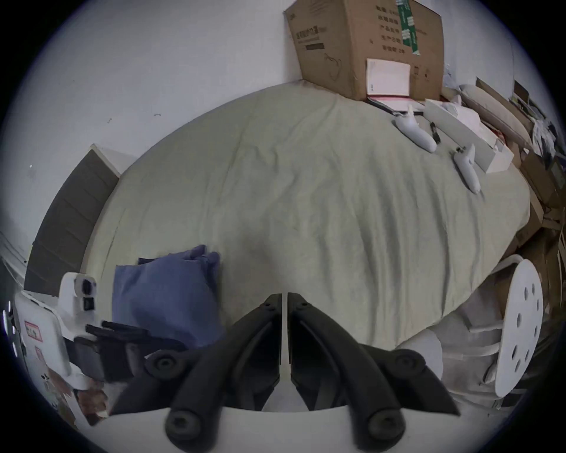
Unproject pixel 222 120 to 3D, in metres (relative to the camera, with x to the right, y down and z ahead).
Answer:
(-0.248, -0.436, 0.570)

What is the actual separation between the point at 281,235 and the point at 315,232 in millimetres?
45

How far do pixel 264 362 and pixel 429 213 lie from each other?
10.67 inches

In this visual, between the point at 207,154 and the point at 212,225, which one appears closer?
the point at 212,225

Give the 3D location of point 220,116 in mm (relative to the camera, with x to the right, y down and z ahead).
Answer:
(-287, -508, 626)

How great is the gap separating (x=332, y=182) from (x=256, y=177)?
140mm

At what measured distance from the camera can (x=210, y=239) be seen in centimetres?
25.0

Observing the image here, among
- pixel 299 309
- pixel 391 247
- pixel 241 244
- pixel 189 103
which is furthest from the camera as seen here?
pixel 189 103

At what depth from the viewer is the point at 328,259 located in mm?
193

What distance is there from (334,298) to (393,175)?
0.724 ft

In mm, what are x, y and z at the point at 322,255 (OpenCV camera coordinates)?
(48, 35, 198)

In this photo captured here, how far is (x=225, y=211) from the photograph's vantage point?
272mm

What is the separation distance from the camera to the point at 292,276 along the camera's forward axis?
193mm

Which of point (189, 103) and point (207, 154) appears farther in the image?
point (189, 103)

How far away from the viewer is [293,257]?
20.6cm

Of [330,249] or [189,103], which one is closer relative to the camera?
[330,249]

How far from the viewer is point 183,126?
2.607ft

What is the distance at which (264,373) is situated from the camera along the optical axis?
0.064 m

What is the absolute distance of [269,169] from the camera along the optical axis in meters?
0.304

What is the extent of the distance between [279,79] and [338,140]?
2.794 feet

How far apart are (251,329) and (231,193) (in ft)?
0.862

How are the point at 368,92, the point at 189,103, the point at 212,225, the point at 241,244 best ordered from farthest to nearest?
the point at 189,103 > the point at 368,92 > the point at 212,225 > the point at 241,244

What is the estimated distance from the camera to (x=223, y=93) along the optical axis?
0.747 metres
